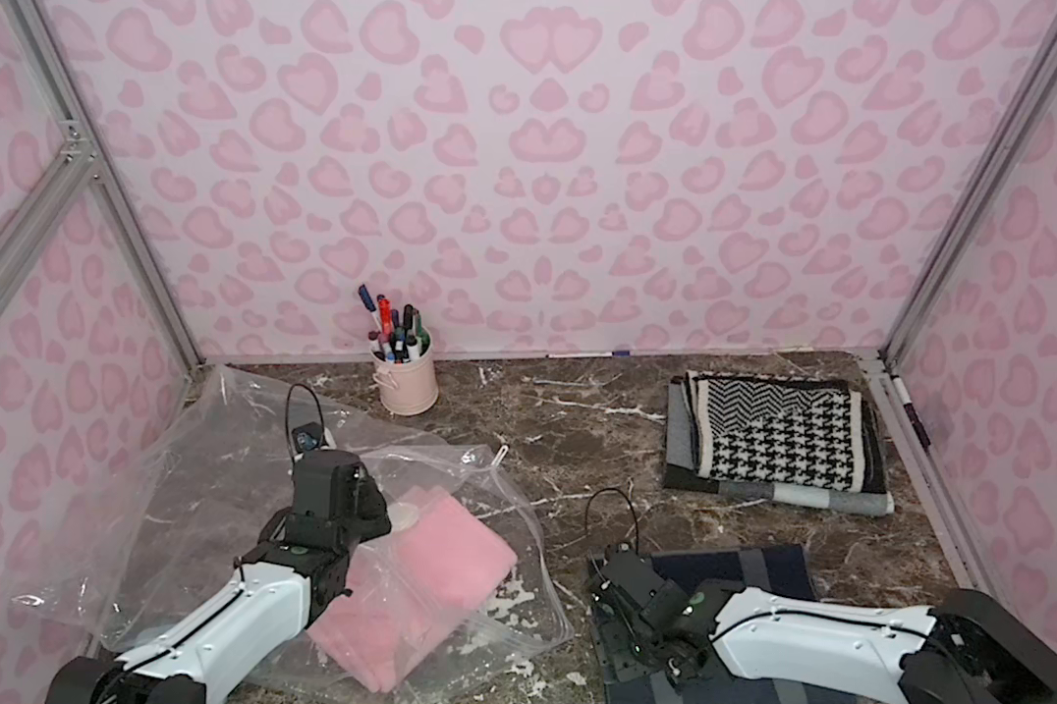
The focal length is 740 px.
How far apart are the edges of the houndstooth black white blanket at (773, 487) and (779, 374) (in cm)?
18.2
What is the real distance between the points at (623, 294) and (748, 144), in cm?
28.7
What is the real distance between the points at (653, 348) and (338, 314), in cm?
53.3
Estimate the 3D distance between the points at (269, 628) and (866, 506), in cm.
80.6
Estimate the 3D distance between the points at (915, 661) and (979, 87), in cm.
80.1
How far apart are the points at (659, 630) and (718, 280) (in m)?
0.661
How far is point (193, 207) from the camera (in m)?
1.052
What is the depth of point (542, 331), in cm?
124.2
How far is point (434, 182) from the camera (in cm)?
103.6
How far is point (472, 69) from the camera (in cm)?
92.3
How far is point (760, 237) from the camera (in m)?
1.101
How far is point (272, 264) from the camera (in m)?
1.134
